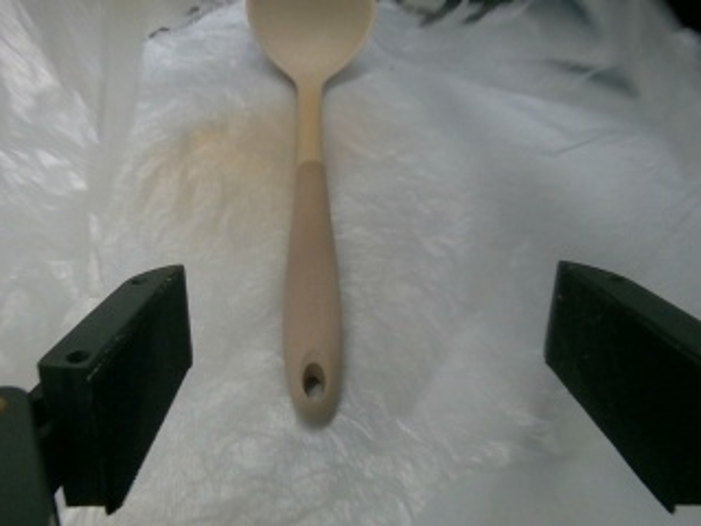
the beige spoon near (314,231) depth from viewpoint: 21.1 cm
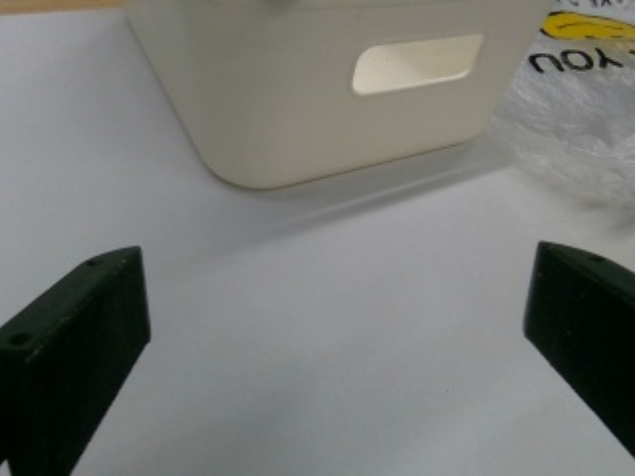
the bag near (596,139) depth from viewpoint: 29.3 cm
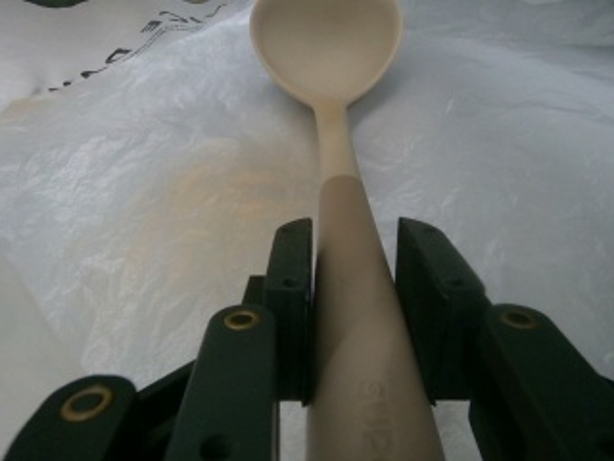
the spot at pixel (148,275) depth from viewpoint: 18.2 cm
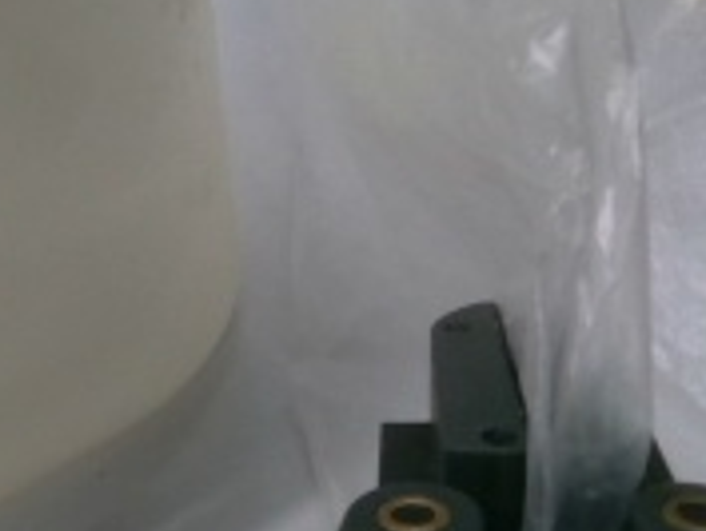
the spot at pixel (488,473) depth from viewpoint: 8.0 cm
